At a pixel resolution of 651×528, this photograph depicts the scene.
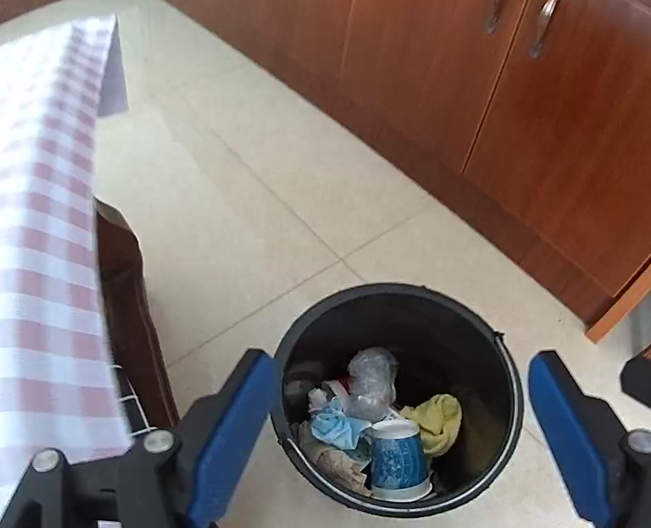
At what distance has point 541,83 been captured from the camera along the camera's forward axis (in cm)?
55.8

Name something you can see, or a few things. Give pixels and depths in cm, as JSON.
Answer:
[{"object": "crumpled blue mask", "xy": [336, 428], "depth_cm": 45.5}, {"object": "black trash bin", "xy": [481, 329], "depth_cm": 42.1}, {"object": "blue-and-white paper cup", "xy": [399, 459], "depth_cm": 42.0}, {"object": "yellow rag", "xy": [440, 414], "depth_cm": 48.0}]

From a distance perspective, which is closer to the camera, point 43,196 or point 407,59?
point 43,196

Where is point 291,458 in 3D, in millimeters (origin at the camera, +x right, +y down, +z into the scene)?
(-34, 164, 331)

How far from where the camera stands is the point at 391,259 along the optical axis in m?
0.791

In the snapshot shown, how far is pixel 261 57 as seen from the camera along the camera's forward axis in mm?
1188

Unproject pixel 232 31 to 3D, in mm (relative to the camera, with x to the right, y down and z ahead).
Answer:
(-343, -773, 1257)

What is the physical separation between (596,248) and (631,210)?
105mm

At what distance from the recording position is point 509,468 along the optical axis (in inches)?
21.67

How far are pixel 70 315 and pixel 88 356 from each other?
0.076 ft

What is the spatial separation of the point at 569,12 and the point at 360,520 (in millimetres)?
783

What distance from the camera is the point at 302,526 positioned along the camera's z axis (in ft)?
1.621

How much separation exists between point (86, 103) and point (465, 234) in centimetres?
74.1

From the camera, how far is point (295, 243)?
80.0cm

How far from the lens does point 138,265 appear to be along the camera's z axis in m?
0.623

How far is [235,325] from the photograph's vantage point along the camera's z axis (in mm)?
683

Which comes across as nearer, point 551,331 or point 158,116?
point 551,331

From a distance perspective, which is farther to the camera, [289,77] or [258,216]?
[289,77]
